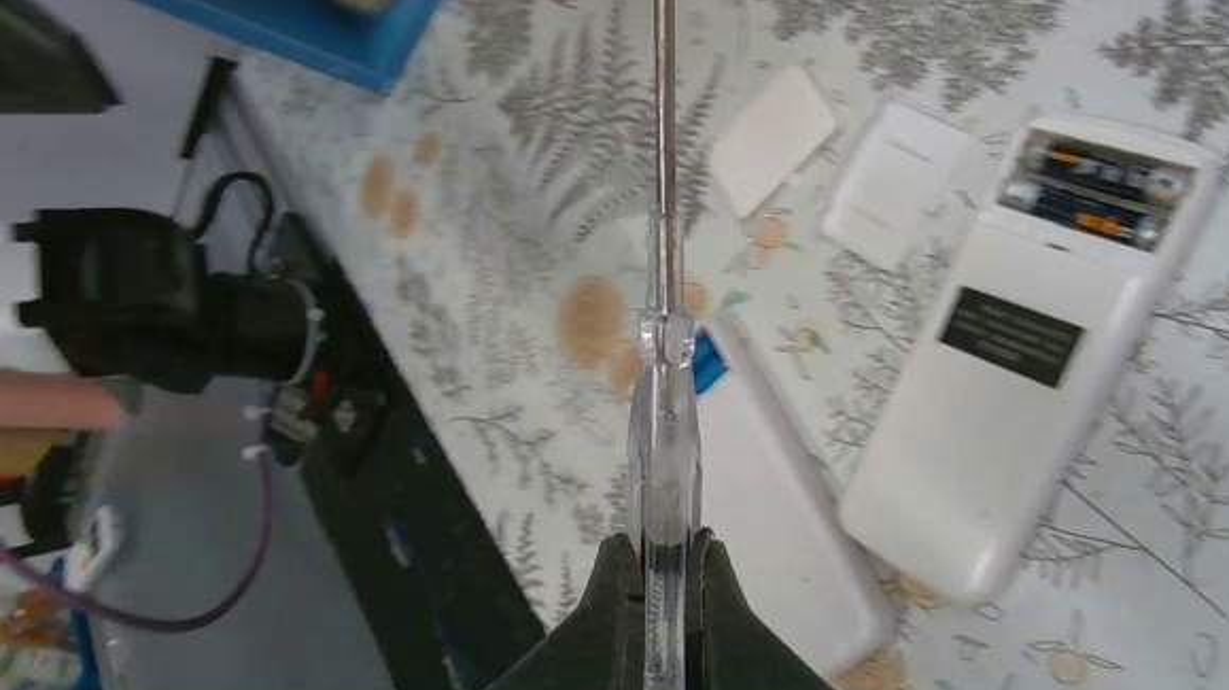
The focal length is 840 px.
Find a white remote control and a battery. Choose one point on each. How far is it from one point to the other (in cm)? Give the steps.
White remote control: at (1087, 226), depth ~ 21.6 cm
Battery: at (1134, 228), depth ~ 20.9 cm
Gap in the image plane ~ 0.9 cm
Depth gap = 21.6 - 20.9 = 0.7 cm
Straight-line distance = sqrt(gap in the image plane**2 + depth gap**2) = sqrt(0.9**2 + 0.7**2) = 1.1 cm
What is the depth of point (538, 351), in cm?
38.5
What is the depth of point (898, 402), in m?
0.246
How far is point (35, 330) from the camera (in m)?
0.395
